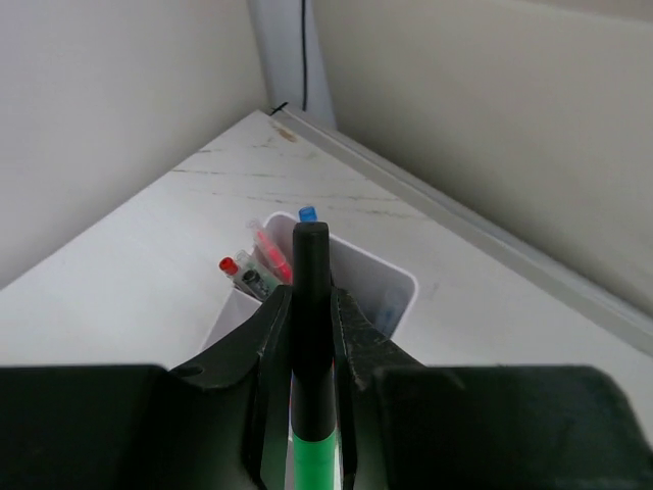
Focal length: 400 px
Input: Tell me the distance between the camera and the green-black marker near (310, 286). (in inches) Number only.
Output: 5.2
Input: How much distance lies between the green-black marker near (310, 286) and pixel (259, 237), point to point (inches)? Number only.
Output: 4.1
Input: Guess how far pixel (149, 241) is from the lens. (in inches) Number only.
Output: 15.0
Input: what is distance of pixel (478, 94) to the camera
(in inches) Number only.
Output: 14.0
Input: I need to know: is pixel (400, 133) nearer the camera than the divided box near (400, 278) is? Answer yes or no.
Output: No.
Input: How much distance lies between the divided box near (400, 278) and pixel (478, 94), point to point (inches)? Number only.
Output: 9.0
